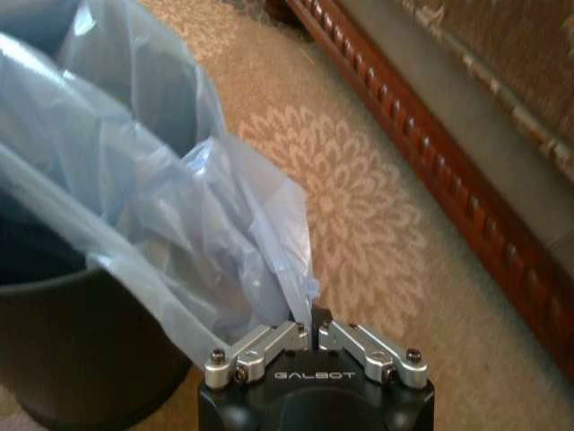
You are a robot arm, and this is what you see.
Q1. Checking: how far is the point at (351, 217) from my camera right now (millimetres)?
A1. 581 mm

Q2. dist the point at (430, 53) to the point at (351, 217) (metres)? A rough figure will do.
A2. 0.26 m

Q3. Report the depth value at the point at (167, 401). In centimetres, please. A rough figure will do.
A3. 36 cm

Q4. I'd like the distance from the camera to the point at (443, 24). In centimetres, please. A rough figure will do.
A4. 41 cm

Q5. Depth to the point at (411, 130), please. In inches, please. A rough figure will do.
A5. 22 in

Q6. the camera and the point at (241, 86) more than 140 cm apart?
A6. no

